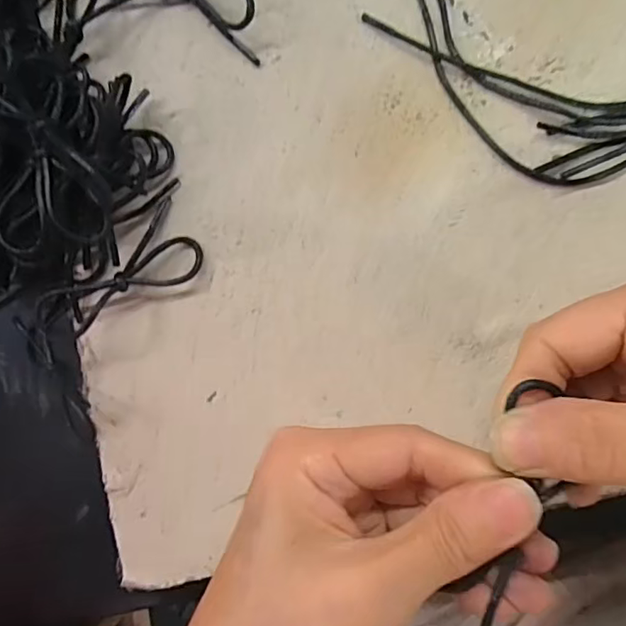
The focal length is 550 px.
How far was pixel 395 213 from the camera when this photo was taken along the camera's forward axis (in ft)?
0.749

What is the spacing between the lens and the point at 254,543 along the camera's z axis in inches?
6.28

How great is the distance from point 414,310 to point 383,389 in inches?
1.39

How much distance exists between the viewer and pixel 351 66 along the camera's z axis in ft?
0.765

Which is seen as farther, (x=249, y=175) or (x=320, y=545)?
(x=249, y=175)

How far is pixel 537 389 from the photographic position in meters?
0.157

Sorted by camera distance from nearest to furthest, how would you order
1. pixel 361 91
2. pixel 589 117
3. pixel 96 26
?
pixel 589 117 < pixel 361 91 < pixel 96 26

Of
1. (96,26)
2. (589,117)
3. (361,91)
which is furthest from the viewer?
(96,26)

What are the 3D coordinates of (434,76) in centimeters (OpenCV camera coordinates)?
(5.1, -9.9, 22.5)

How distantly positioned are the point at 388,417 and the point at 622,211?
0.126 metres

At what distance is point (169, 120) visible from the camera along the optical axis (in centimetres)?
25.0

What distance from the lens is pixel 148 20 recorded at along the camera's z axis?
0.828ft

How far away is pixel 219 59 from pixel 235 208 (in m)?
0.068

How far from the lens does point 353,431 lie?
16.9cm

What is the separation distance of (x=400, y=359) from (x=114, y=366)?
125 mm

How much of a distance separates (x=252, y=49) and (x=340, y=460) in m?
0.181

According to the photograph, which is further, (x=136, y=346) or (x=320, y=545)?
(x=136, y=346)

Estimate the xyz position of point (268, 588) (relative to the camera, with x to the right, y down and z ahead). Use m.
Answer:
(-0.012, 0.073, 0.151)

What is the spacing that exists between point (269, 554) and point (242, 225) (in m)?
0.137

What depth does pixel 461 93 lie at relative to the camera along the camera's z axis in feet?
0.730

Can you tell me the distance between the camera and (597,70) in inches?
8.41

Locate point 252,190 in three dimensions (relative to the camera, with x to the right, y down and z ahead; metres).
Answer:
(-0.026, -0.053, 0.241)

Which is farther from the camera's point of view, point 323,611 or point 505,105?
point 505,105
